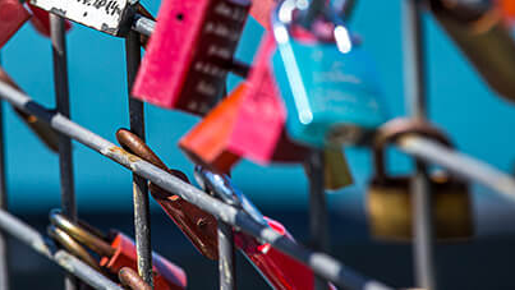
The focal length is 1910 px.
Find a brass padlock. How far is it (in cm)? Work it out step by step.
Pixel: (401, 193)
Edges: (378, 129), (445, 239)
Apparent span = sqrt((445 - 378)^2 + (239 - 129)^2) = 129 px
Physical span ≈ 4.2 cm
Distance from the camera = focal length * physical span / apparent span = 1910 * 4.2 / 129 = 62.2 cm
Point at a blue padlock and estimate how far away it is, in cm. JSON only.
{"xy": [322, 72], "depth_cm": 58.3}
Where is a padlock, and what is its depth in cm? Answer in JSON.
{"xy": [198, 22], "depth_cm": 63.1}
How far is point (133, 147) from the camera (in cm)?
76.5
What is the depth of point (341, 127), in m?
0.585
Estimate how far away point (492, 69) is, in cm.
59.7
